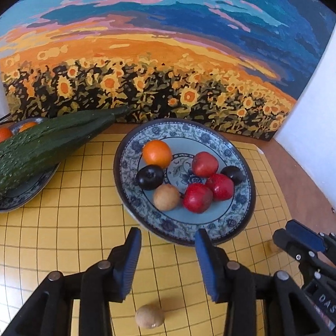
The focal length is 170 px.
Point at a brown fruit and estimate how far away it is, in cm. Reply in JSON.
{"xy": [166, 197], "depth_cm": 15.9}
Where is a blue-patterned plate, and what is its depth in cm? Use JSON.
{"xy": [240, 221], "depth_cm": 17.6}
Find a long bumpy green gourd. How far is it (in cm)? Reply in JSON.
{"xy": [35, 155], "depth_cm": 12.3}
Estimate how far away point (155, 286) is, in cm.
13.9
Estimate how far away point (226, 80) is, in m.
0.196
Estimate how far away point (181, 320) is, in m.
0.126
